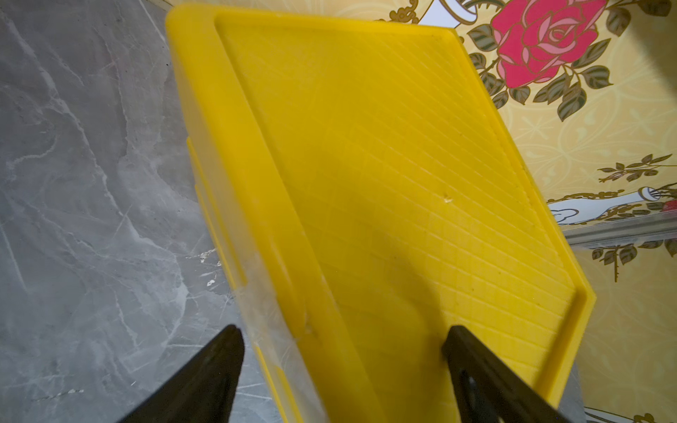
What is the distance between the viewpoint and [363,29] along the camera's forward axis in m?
0.143

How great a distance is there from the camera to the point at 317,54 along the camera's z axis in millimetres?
118

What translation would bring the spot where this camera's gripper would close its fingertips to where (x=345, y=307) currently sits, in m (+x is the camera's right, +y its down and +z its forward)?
(0.002, -0.017, -0.013)

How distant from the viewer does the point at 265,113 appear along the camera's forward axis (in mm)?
92

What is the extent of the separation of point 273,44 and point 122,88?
0.903ft

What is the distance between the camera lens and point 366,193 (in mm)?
104

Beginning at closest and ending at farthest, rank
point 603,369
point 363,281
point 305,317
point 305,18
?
point 305,317 < point 363,281 < point 305,18 < point 603,369

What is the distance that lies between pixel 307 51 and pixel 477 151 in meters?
0.122

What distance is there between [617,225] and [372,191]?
806 millimetres

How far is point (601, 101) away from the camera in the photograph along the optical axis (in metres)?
0.343

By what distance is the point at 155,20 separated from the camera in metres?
0.307

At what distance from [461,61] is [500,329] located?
0.181m

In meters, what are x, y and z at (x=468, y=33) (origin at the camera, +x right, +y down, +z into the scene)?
(0.165, -0.207, 0.303)

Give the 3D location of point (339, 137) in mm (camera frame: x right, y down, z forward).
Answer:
(0, -29, 107)

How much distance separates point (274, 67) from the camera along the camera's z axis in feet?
0.333

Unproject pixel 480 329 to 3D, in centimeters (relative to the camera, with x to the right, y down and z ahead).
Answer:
(6.5, 5.4, 11.0)

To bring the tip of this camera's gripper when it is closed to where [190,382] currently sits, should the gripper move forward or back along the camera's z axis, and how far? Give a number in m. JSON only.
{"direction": "back", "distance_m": 0.028}

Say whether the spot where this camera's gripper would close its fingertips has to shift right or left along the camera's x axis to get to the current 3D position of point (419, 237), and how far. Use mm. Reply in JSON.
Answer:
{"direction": "right", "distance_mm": 37}

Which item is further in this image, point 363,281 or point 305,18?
point 305,18

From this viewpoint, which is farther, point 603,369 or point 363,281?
point 603,369

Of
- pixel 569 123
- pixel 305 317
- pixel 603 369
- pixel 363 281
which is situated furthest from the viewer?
pixel 603 369

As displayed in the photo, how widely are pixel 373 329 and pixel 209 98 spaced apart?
0.303ft

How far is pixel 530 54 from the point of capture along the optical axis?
31.0 centimetres

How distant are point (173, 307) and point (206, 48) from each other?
0.789ft

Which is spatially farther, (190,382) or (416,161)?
(416,161)

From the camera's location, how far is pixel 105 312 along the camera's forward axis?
0.211 metres

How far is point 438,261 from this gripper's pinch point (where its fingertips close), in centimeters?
5.5
